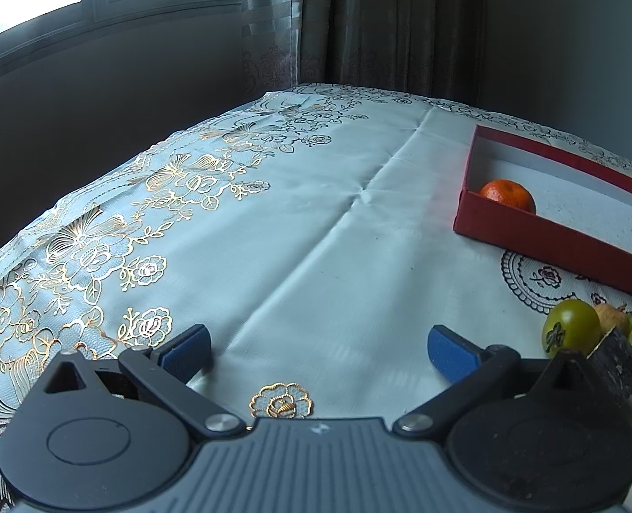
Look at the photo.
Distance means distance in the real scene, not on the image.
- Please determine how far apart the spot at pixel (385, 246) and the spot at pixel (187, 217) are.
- 14.7 centimeters
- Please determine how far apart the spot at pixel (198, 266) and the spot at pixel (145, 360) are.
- 11.5 centimeters
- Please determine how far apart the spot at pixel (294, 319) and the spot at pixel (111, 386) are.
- 9.9 centimeters
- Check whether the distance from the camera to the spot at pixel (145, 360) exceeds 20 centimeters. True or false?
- false
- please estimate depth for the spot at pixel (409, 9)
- 68.1 centimeters
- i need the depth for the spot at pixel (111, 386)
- 8.2 centimeters
